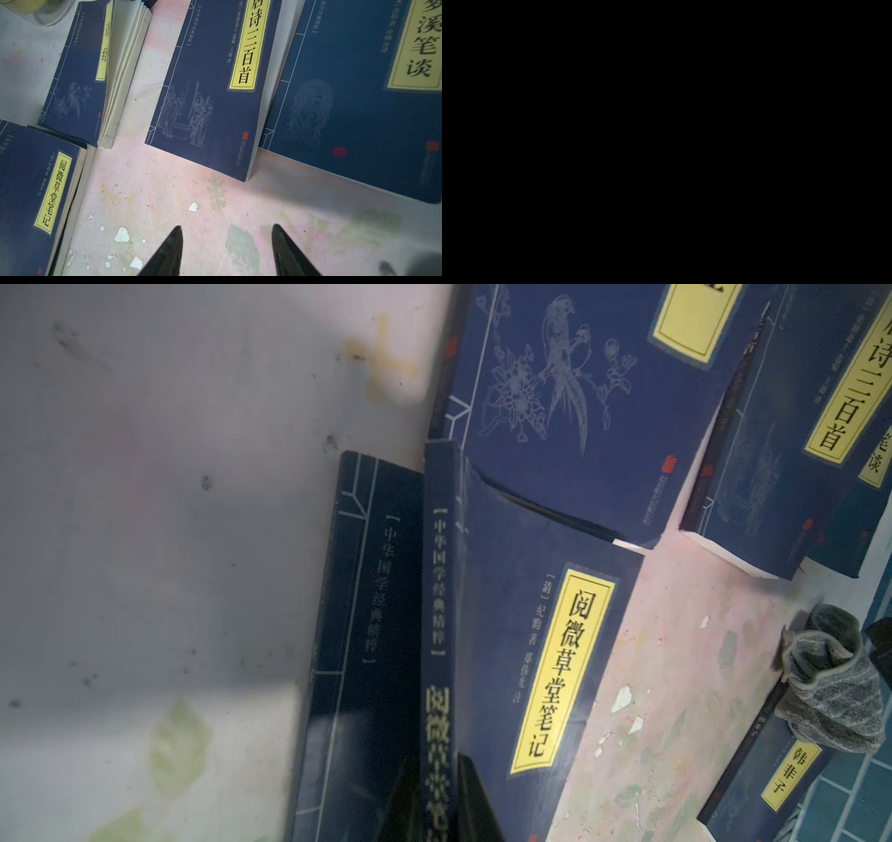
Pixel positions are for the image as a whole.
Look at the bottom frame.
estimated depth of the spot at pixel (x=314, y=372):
0.096 meters.
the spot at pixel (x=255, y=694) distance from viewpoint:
0.108 meters.
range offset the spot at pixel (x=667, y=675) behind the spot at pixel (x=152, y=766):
0.135 meters.
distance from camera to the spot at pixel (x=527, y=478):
0.126 meters.
